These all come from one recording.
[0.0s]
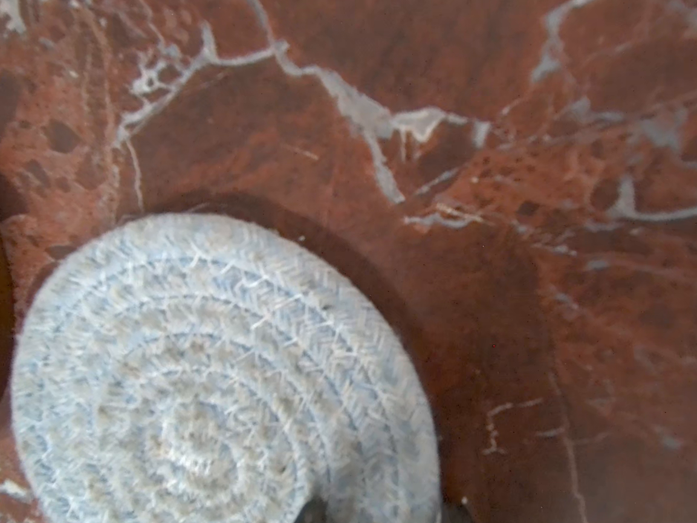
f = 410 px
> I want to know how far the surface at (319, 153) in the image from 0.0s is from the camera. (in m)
It's about 0.089 m away.
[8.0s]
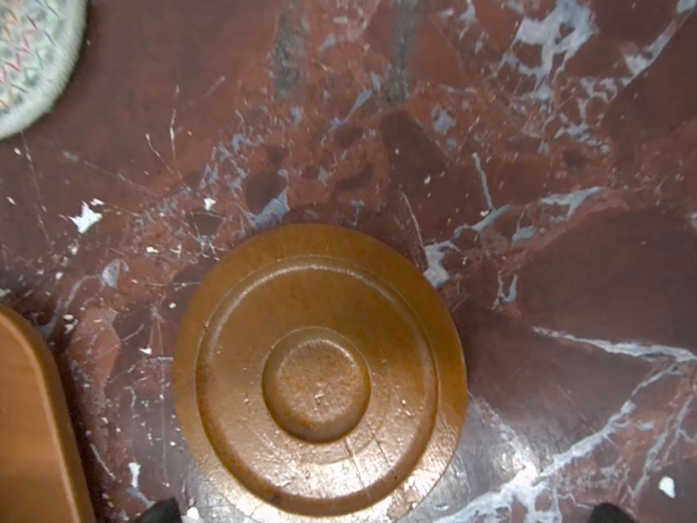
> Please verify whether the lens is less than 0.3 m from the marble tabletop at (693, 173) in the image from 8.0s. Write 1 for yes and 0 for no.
1
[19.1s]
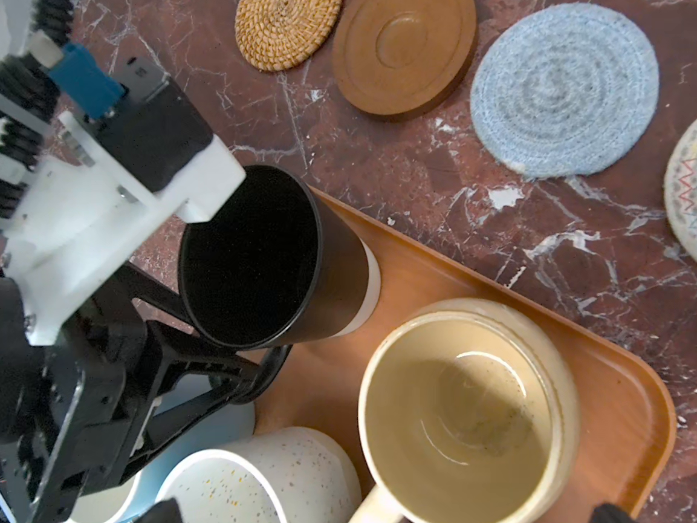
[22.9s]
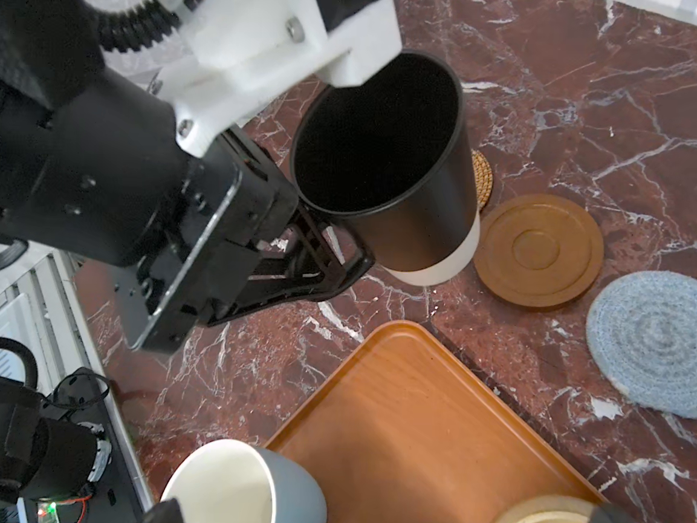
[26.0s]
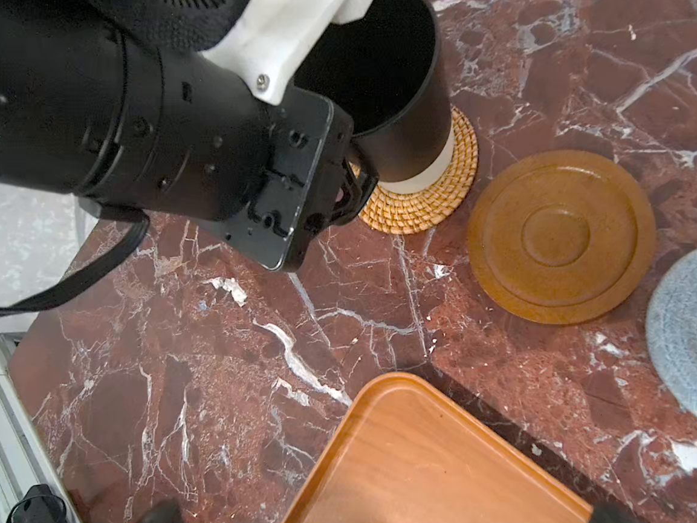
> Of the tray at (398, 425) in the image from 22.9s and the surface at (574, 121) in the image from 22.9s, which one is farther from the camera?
The surface at (574, 121) in the image from 22.9s is further.
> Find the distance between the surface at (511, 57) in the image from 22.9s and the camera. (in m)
Depth: 0.491 m.
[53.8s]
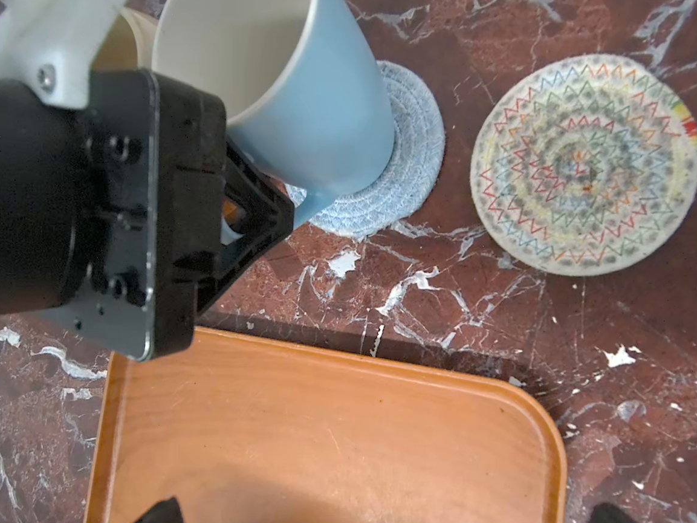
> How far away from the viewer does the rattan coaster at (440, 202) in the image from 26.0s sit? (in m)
0.299 m, roughly.
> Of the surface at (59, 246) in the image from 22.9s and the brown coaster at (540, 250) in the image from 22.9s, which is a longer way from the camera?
The brown coaster at (540, 250) in the image from 22.9s, it's more distant.
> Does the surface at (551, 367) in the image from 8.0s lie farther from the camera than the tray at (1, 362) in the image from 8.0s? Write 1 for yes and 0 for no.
0
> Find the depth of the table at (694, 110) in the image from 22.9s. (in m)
Looks like 0.375 m.
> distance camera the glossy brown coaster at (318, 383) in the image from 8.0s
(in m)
Approximately 0.157 m.
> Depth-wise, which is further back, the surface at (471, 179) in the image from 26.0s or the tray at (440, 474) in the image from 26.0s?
The surface at (471, 179) in the image from 26.0s is the more distant one.
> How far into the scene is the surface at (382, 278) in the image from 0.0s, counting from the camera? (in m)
0.089 m, roughly.
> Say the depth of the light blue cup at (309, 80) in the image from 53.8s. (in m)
I'd estimate 0.152 m.
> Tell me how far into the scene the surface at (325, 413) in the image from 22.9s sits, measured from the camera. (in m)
Estimated at 0.357 m.
